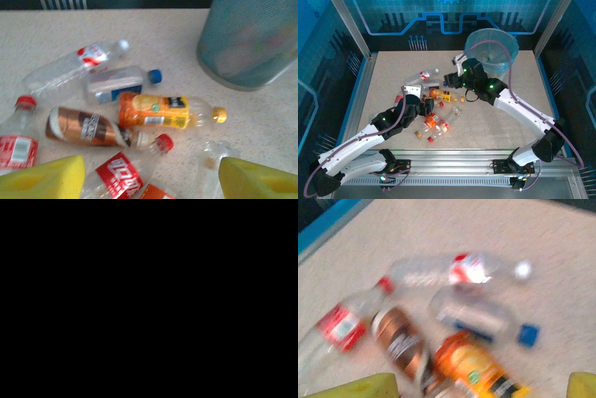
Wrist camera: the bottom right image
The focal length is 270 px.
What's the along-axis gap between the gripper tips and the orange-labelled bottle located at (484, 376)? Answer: 17.8 centimeters
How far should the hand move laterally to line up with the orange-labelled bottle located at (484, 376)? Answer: right 0.5 centimeters
